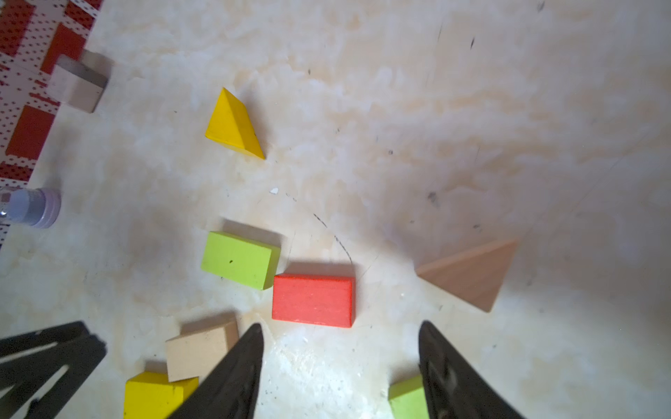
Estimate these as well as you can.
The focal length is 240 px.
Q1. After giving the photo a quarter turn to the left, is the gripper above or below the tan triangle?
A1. Below.

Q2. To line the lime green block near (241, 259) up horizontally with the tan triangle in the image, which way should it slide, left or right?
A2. Right.

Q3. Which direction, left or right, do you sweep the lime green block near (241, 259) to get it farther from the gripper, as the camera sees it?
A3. Left.

